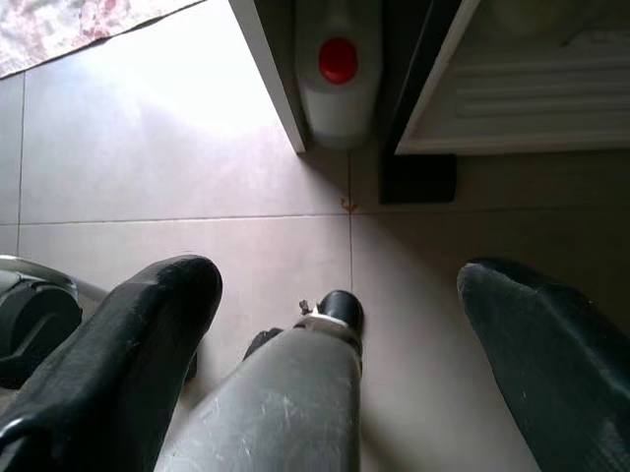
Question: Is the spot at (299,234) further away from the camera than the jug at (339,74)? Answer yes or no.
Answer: yes

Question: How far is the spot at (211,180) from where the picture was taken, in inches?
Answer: That's 26.3 inches.

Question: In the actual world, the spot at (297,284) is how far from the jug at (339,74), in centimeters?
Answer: About 33.8 centimeters, straight-line.

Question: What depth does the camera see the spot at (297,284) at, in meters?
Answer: Maybe 0.637 meters.

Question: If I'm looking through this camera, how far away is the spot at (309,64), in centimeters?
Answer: Close to 41.2 centimeters.

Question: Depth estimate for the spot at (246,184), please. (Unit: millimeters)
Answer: I'd estimate 661 millimeters.

